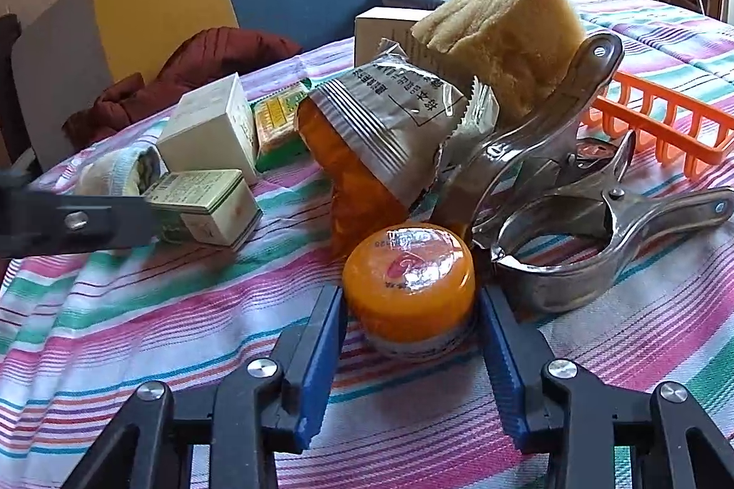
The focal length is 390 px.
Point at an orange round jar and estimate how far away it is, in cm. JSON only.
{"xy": [409, 276], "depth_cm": 10.6}
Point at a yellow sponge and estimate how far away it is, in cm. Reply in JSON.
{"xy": [505, 36], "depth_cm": 14.3}
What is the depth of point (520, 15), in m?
0.142
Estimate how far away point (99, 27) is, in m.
0.683
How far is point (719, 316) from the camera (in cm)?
9.6
